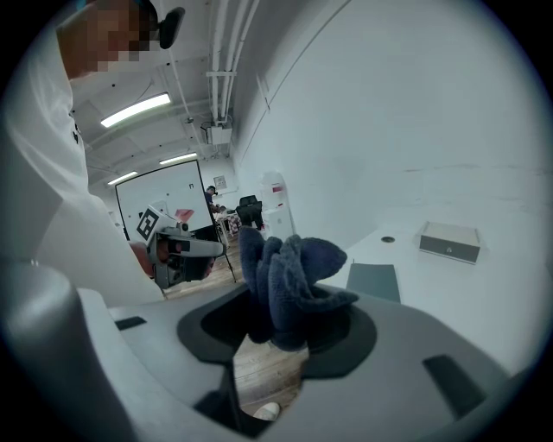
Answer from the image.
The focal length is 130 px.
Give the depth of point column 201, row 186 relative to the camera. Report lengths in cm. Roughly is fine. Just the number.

149

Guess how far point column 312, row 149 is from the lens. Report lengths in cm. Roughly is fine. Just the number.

101

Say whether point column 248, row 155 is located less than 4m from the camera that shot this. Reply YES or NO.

YES

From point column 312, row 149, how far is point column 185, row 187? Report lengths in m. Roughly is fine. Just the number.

1.49

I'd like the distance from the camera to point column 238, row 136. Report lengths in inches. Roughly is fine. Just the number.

109

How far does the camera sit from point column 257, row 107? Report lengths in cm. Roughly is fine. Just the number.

155

